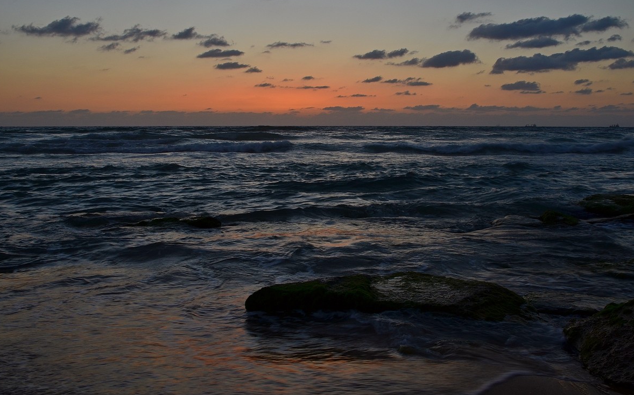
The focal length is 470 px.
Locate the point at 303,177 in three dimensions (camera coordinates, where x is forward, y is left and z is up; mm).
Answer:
(14898, 421, 628)

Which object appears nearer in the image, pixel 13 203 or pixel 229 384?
pixel 229 384

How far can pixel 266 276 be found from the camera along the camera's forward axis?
5.48m

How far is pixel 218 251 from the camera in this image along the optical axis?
6483 millimetres

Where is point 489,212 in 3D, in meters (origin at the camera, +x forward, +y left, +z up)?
(9.90, -3.66, -0.33)

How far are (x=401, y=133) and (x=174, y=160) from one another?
3274 centimetres

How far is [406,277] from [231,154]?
21.4m

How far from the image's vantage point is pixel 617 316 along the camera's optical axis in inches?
136

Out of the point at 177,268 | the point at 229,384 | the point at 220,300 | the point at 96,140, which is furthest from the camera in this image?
the point at 96,140

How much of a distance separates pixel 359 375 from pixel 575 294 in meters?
2.94

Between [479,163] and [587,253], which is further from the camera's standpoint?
[479,163]

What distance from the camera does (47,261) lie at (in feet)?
19.7

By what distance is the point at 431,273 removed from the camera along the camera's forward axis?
221 inches

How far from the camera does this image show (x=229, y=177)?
15104mm

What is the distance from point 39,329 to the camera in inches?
149

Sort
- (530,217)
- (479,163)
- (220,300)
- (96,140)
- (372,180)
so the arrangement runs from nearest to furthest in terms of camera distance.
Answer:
1. (220,300)
2. (530,217)
3. (372,180)
4. (479,163)
5. (96,140)

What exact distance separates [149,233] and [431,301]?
493cm

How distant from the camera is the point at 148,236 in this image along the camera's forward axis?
285 inches

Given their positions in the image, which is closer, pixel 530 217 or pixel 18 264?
pixel 18 264

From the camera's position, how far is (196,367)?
312 cm

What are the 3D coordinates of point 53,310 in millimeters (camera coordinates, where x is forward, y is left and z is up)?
(4231, 2386, -1021)

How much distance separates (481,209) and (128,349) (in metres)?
8.49

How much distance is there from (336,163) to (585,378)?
1653cm
